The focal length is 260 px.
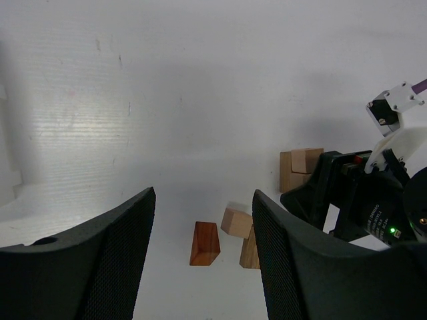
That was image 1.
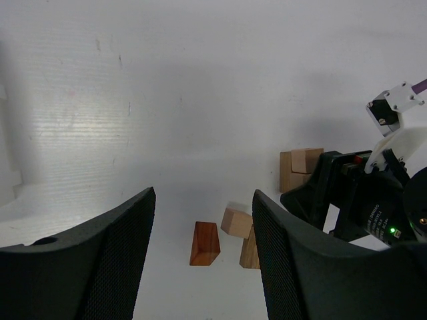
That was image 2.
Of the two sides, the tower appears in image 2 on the right.
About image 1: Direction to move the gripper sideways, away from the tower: left.
